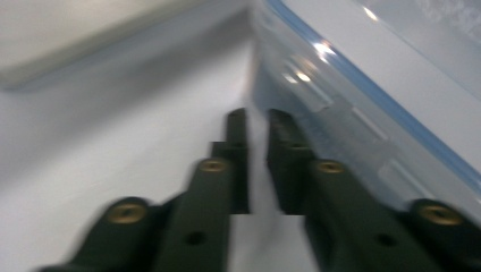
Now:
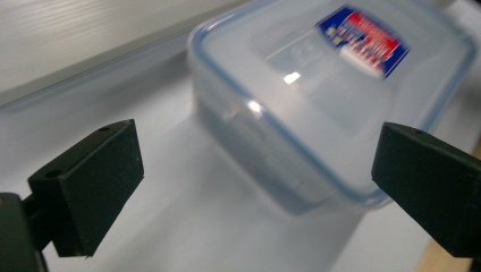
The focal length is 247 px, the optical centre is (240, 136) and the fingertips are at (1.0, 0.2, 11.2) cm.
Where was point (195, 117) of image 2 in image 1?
[250, 92]
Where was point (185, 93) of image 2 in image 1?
[237, 66]
